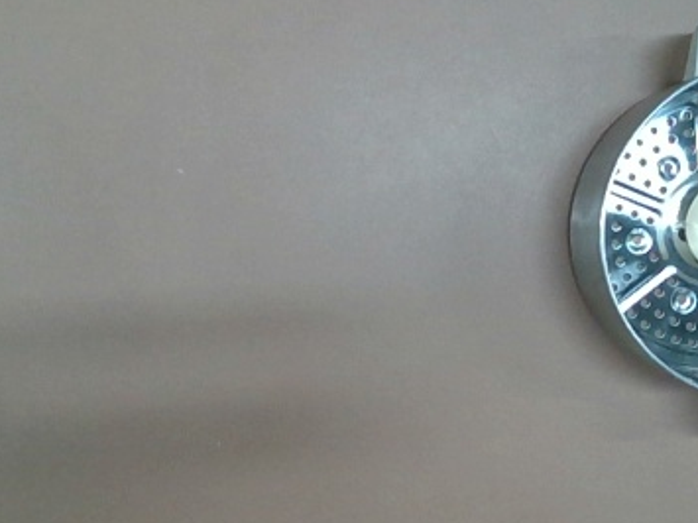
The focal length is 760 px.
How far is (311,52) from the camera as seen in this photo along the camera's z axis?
0.594 meters

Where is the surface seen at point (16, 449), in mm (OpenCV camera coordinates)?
(-270, 153, 619)

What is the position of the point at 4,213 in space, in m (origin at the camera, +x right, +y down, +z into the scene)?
(-0.270, -0.038, 0.606)

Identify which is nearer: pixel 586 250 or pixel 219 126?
pixel 586 250

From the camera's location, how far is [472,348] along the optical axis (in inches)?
23.93

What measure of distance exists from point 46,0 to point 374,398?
40.1 cm

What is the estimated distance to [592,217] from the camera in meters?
0.545

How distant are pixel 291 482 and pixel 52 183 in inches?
12.01

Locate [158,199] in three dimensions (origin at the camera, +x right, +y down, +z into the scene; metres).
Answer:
(-0.149, -0.048, 0.603)

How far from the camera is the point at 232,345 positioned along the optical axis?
61.0 cm

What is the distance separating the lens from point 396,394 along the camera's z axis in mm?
611

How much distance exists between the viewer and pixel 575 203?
23.22 inches

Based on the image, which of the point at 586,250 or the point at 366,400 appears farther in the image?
the point at 366,400

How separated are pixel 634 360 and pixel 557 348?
0.064 metres

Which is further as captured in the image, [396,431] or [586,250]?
[396,431]

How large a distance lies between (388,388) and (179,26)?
0.326 meters

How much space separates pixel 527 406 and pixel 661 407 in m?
0.110

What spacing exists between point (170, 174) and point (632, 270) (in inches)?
14.74

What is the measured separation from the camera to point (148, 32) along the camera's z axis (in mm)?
595

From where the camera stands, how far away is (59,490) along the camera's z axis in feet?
2.037

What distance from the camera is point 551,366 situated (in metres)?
0.608
